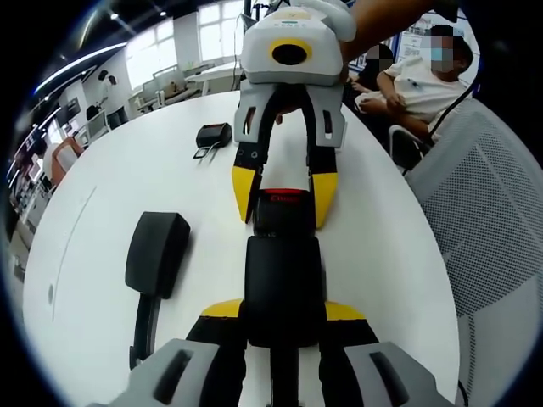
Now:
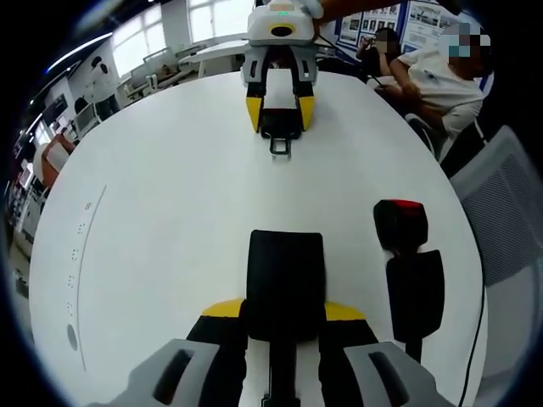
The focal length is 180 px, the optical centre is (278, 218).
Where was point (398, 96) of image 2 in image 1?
[381, 109]
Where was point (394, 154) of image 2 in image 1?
hidden
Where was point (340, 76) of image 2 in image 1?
hidden
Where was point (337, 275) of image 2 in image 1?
[207, 246]
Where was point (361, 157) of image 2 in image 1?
[282, 152]
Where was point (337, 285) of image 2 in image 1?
[204, 254]
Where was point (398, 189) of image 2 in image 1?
hidden
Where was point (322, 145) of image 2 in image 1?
hidden
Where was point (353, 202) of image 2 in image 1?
hidden
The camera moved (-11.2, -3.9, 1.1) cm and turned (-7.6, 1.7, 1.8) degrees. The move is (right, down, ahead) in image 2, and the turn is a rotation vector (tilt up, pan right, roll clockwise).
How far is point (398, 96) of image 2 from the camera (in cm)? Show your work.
Same point in image 1: (381, 109)
Lens distortion: too large to triangulate
Estimated depth ≈ 58.7 cm
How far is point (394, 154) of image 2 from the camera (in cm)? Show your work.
Same point in image 1: hidden, so can't triangulate
Estimated depth ≈ 21.3 cm
